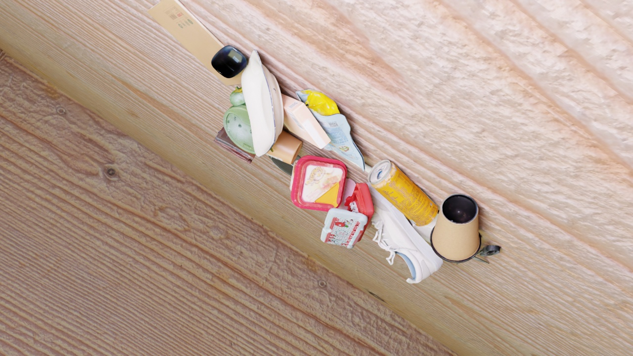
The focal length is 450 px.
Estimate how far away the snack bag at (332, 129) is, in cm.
81.6
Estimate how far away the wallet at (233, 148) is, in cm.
108.1
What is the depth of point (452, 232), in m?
0.769
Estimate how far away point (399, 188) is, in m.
0.824
